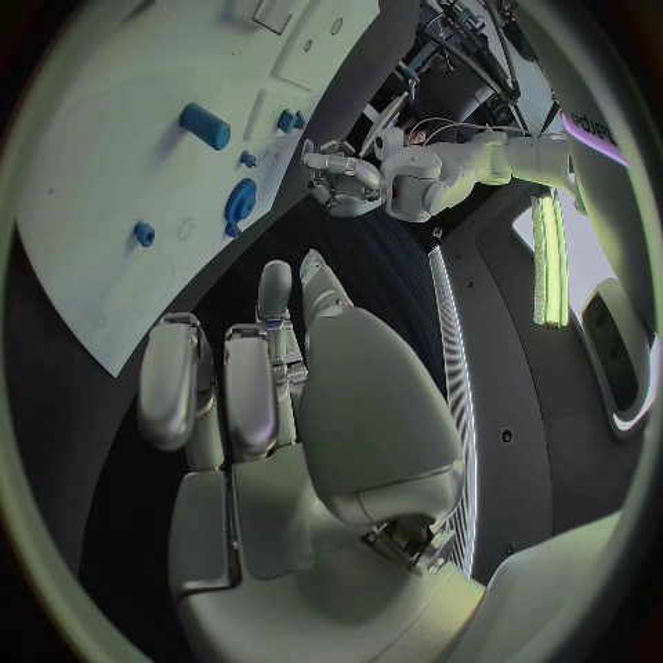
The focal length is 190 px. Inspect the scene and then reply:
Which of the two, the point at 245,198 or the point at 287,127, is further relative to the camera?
the point at 245,198

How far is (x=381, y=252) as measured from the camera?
153.6cm

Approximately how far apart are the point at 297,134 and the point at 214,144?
0.840 ft

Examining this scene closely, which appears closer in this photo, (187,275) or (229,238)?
(187,275)

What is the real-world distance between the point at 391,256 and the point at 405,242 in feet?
2.292

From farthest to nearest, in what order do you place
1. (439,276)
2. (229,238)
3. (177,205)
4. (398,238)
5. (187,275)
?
(439,276)
(398,238)
(229,238)
(187,275)
(177,205)

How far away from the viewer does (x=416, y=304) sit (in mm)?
1704

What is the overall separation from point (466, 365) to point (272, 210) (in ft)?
6.673

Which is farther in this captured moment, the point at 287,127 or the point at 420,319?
the point at 420,319

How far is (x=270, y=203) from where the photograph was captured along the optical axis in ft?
1.230

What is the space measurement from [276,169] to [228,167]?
15.2 cm

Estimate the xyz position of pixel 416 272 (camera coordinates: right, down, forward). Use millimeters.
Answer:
(1086, -553, 2026)

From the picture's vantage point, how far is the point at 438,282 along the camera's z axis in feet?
7.912

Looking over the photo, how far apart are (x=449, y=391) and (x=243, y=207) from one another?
2032 millimetres

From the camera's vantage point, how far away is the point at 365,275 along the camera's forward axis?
1225 mm

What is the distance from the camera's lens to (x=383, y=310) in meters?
1.243

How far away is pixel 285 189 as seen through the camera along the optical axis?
1.376ft

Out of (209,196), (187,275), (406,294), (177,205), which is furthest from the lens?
(406,294)

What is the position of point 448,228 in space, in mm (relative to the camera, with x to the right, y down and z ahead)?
(2050, -1366, 2528)

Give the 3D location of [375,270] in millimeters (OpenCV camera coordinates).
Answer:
(373, -366, 1345)

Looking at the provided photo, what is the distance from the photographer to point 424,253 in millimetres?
2719

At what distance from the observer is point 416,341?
1.443 meters

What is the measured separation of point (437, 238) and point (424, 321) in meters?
1.752
